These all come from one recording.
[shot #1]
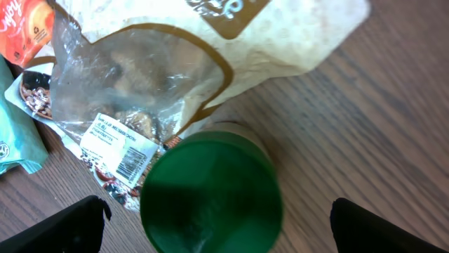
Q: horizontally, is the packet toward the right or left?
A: left
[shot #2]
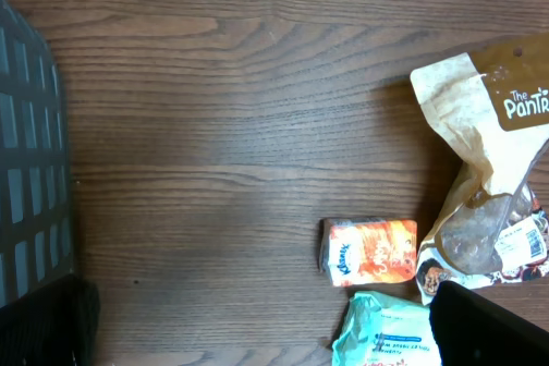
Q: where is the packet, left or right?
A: right
